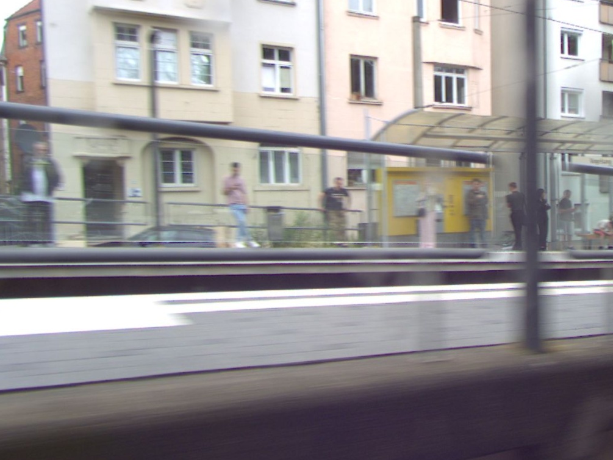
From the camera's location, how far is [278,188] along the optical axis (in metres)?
23.2

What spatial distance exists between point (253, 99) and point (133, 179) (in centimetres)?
507

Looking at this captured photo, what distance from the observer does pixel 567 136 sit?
51.5 feet

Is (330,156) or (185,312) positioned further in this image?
(330,156)

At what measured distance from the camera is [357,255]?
11.8 metres

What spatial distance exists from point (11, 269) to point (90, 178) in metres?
16.1

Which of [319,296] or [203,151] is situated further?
[203,151]

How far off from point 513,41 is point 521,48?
0.05 meters

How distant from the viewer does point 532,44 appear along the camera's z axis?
267cm

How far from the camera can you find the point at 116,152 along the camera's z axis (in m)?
21.3

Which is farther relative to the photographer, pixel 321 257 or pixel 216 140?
pixel 216 140

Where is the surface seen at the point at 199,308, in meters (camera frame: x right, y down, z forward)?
(-0.56, 0.40, 3.31)

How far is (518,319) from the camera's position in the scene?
2.65 metres

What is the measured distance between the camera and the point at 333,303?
3.68 meters

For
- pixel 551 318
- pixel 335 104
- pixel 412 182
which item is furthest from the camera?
pixel 335 104

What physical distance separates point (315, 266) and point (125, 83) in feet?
37.9

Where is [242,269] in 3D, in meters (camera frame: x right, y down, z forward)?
(-1.19, 0.72, 11.72)

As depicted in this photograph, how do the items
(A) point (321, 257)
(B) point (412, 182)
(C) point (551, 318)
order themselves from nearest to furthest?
(C) point (551, 318), (A) point (321, 257), (B) point (412, 182)

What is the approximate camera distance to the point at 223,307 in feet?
11.2

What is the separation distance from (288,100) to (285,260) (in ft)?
42.8

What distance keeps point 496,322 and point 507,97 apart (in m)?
1.17

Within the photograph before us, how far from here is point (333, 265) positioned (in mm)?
12369

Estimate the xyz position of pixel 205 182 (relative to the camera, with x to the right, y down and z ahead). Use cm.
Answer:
(-356, -166, 2261)
